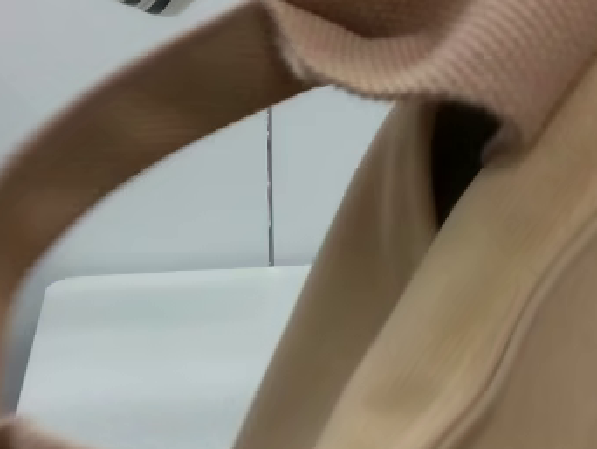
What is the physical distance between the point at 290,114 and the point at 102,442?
331 millimetres

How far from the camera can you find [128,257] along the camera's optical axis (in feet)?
2.781

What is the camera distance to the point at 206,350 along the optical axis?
72.5cm

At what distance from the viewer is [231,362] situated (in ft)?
2.325

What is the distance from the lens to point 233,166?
2.753ft

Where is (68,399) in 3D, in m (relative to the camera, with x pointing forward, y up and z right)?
(0.657, -0.109, -0.144)

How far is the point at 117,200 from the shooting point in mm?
835

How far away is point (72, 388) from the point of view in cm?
67.0

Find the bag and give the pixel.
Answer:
(487,359)

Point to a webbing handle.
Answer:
(105, 166)

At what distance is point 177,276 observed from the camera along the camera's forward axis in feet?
2.758

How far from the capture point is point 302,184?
855 millimetres

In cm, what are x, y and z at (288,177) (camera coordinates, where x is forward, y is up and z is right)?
(85.0, 3.8, -0.8)
